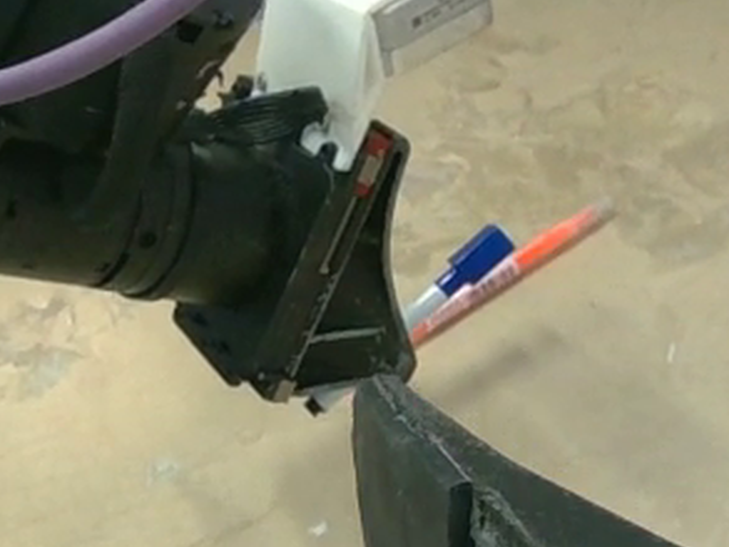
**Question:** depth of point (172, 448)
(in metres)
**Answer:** 0.476m

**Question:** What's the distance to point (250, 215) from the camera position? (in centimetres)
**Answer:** 33.5cm

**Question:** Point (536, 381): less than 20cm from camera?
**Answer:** no

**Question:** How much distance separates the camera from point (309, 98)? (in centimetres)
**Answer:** 33.8cm

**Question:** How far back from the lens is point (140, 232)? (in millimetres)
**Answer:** 315mm

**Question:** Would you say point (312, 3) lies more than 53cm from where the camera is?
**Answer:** no

